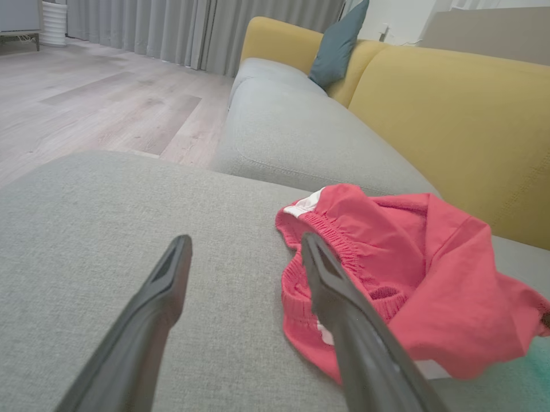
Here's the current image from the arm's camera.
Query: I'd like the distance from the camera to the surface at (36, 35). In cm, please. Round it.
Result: It's about 217 cm away.
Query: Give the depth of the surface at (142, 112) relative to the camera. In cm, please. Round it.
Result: Depth: 159 cm.
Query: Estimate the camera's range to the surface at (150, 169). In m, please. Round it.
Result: Close to 0.38 m.
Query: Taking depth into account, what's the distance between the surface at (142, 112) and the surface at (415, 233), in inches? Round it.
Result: About 67 in, straight-line.
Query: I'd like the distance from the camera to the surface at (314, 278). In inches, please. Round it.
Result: About 4 in from the camera.
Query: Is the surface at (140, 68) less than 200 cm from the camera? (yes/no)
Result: no
